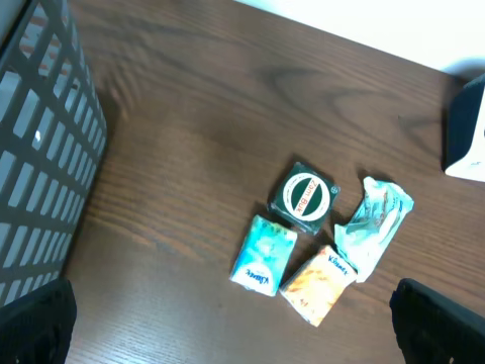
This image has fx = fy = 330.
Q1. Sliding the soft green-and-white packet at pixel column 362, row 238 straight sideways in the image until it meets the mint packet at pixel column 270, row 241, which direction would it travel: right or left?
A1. Left.

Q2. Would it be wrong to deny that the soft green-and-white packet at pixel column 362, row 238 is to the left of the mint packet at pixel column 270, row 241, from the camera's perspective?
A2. No.

